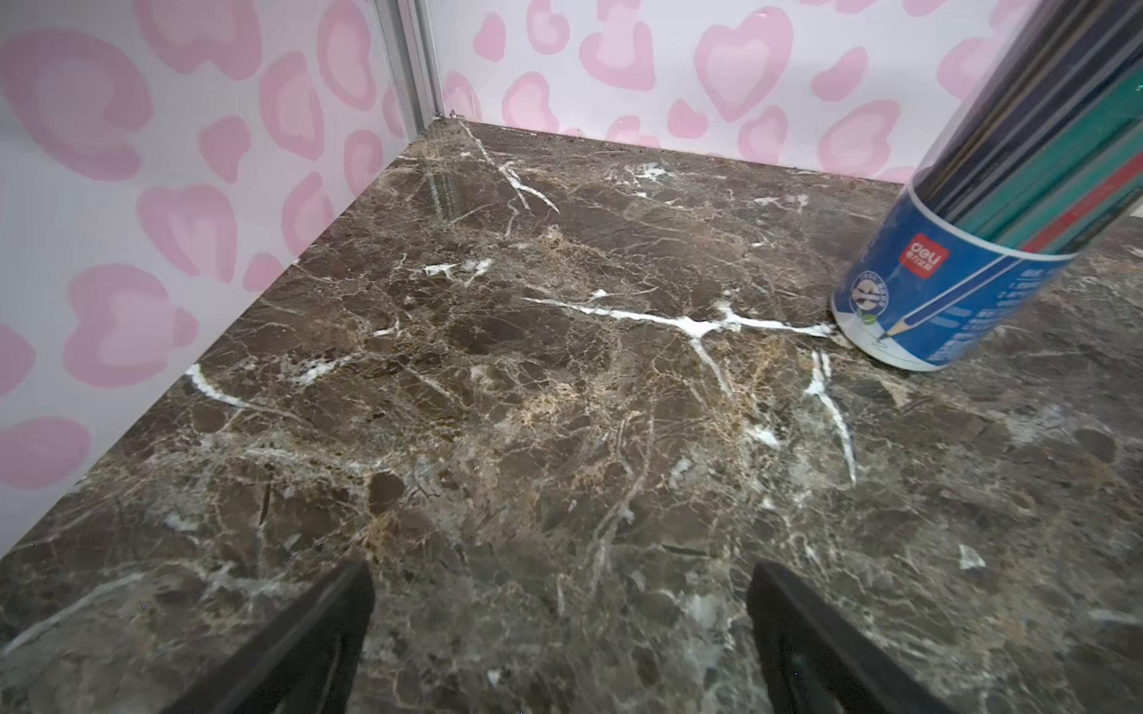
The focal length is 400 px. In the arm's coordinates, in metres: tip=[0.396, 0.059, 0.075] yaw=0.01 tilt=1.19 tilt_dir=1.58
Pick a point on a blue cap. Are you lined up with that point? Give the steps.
Blue cap: pixel (965, 247)
Going straight down, the gripper lands at: (558, 633)
Gap right in the picture ≈ 0.169 m
Gap up in the picture ≈ 0.115 m
Picture right, in the arm's axes = (cos(yaw), sin(yaw)) = (cos(0.01), sin(0.01)) = (1.000, 0.010)
Picture up, in the arm's axes = (-sin(yaw), cos(yaw)) = (-0.010, 1.000)
Move = gap right * picture right + gap up * picture up = 0.169 * (1.000, 0.010) + 0.115 * (-0.010, 1.000) = (0.168, 0.117) m
Target = tip + move = (0.396, 0.059) + (0.168, 0.117) = (0.564, 0.176) m
Distance to move = sqrt(0.168^2 + 0.117^2) = 0.205 m
Lined up (within 0.02 m)? 0.205 >= 0.02, so no
